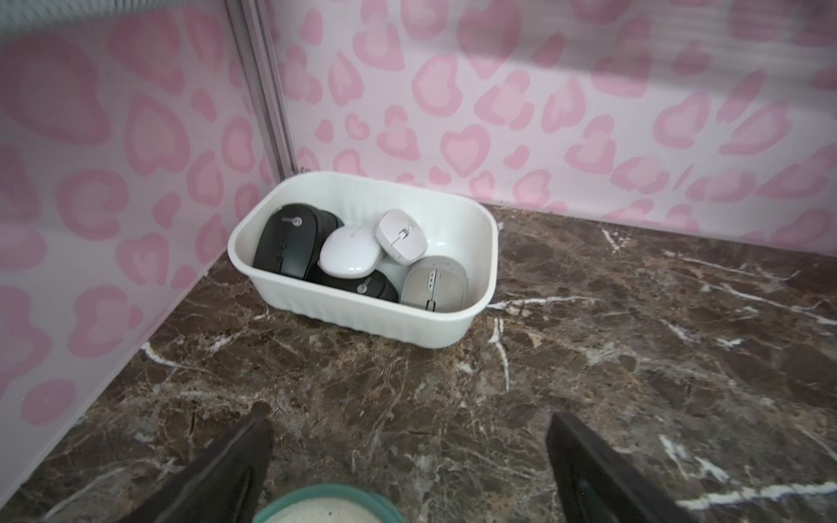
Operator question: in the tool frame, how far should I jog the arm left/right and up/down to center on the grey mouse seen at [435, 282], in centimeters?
To center the grey mouse seen at [435, 282] on the tool axis, the gripper moves 2.5 centimeters right and 5.7 centimeters down.
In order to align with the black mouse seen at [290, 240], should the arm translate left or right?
Left!
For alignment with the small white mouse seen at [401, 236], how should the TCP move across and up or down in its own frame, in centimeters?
It's 0.7 centimeters left and 2.2 centimeters down in the gripper's frame.
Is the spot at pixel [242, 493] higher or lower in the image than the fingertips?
The spot at pixel [242, 493] is lower in the image.
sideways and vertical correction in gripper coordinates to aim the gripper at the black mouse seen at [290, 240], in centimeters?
The sideways and vertical offset from the gripper's axis to the black mouse seen at [290, 240] is 11.9 centimeters left and 2.8 centimeters down.
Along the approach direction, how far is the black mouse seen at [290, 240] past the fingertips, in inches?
About 8.2 inches, forward only.
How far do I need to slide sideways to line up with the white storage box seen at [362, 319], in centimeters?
Approximately 4.1 centimeters left.
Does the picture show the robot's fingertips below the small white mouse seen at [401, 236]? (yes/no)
Yes.
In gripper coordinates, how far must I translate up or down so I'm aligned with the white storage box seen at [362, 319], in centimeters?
The gripper's vertical error to the white storage box seen at [362, 319], expressed in its own frame, is 7.2 centimeters down.
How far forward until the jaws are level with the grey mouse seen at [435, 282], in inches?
7.1 inches or so.
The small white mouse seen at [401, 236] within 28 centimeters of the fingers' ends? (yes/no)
Yes
